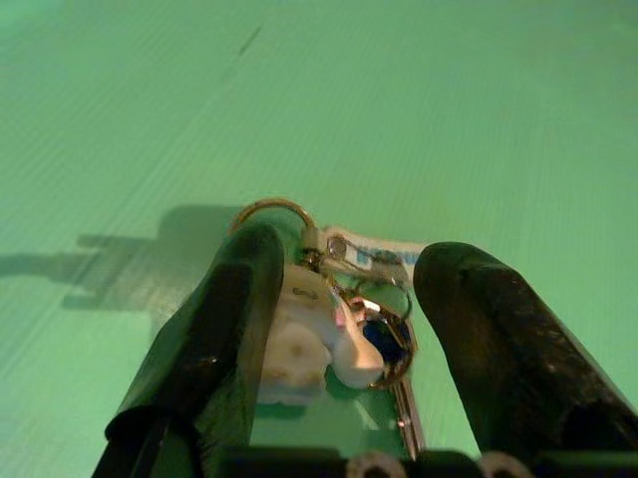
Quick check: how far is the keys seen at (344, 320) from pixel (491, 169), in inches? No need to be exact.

Approx. 4 inches

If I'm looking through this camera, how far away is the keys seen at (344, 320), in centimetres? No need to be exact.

Approx. 11 centimetres

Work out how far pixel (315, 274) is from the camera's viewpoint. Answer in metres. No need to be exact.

Approx. 0.12 metres

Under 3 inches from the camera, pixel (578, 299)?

No

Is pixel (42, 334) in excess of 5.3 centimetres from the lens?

Yes

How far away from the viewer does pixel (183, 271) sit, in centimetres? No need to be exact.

Approx. 12 centimetres

